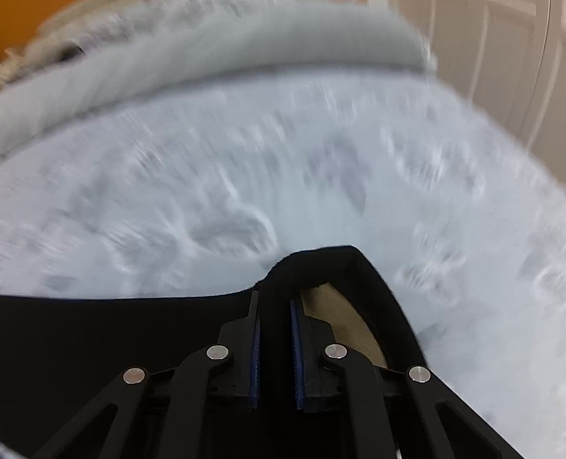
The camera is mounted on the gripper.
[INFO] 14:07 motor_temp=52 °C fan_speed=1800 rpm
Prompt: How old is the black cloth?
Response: Can't tell from a photo.

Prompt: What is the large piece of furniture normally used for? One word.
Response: Sleeping

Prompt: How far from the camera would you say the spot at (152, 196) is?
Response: 260 millimetres

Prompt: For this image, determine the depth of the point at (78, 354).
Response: 139 millimetres

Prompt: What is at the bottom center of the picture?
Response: Black gripper fingers

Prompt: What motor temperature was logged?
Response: 52 °C

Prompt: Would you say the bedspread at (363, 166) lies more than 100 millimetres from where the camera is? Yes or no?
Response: yes

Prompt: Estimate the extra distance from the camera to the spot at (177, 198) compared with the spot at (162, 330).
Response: 98 millimetres

